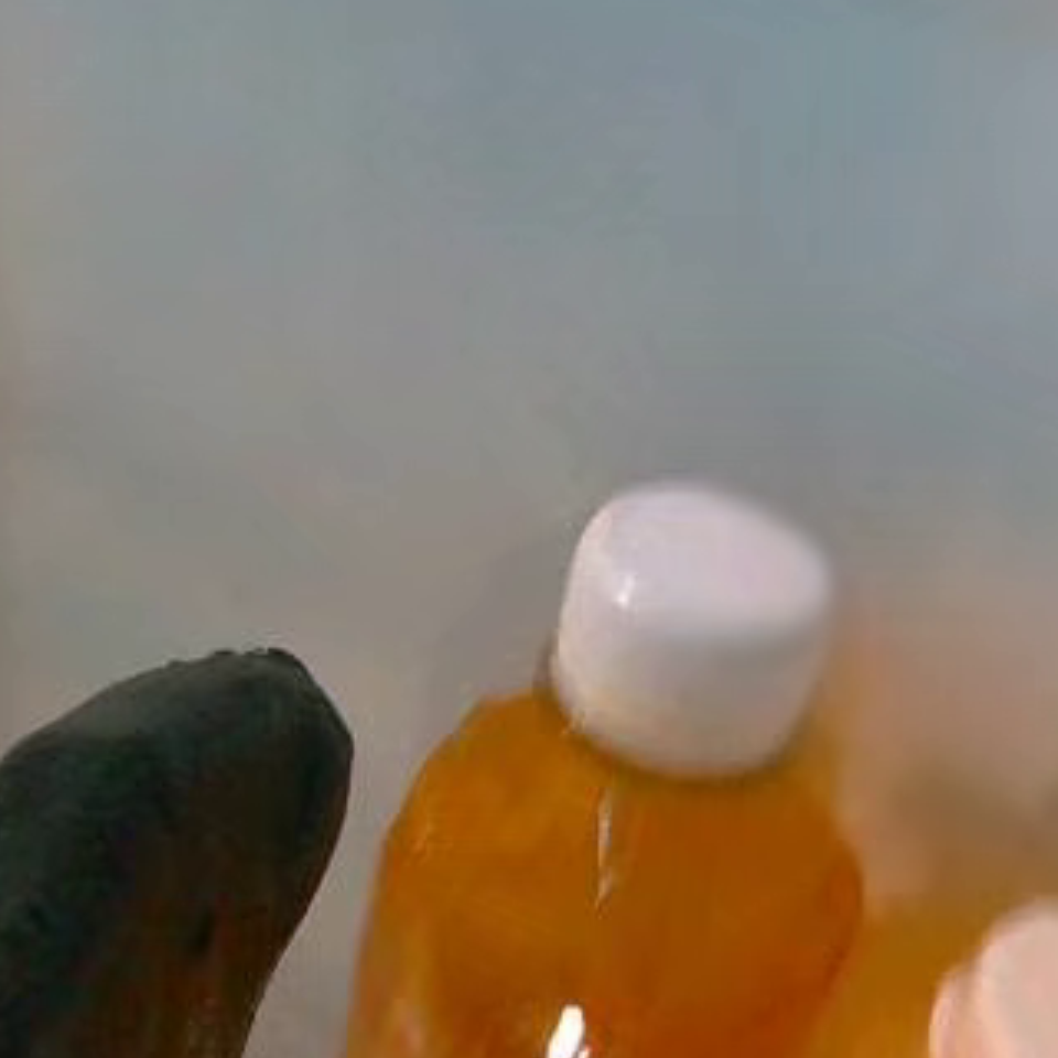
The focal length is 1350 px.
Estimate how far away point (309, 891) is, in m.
0.095
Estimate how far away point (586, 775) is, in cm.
15.0
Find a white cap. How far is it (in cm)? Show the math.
Pixel: (699, 603)
Edge pixels: (664, 772), (720, 493)
Apparent size = √((720 − 664)² + (772 − 493)²) = 285 px
True size ≈ 3.1 cm
Distance from the camera = focal length × true size ÷ apparent size = 1350 × 3.1 ÷ 285 = 14.7 cm
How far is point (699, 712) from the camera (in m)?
0.142
